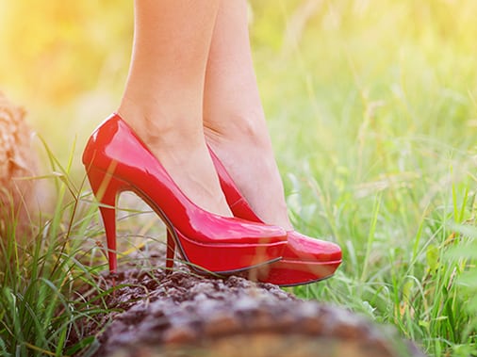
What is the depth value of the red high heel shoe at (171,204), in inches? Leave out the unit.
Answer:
42.5
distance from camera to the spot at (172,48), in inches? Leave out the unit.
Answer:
40.6
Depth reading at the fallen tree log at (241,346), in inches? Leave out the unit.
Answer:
29.3
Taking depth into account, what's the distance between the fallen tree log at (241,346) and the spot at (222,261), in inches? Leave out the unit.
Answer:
12.9
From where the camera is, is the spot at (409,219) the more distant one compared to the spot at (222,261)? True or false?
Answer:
True
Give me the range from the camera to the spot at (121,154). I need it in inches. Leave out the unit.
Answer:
42.4
